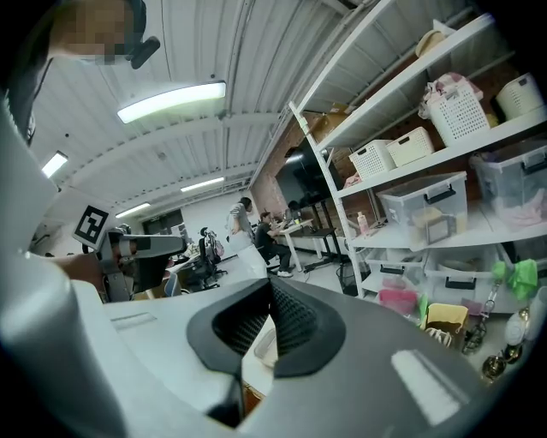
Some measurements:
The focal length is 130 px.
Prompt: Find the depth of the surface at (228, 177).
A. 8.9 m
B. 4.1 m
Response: B

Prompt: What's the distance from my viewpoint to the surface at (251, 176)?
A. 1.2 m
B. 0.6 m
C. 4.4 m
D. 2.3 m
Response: C

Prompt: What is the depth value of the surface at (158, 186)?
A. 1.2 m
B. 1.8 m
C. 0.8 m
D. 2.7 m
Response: D

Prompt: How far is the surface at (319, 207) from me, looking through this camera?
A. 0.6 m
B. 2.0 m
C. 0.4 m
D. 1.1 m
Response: B

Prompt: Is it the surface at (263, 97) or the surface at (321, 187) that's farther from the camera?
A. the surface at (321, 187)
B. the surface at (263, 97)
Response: B

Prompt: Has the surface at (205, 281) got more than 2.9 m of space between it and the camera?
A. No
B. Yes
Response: A

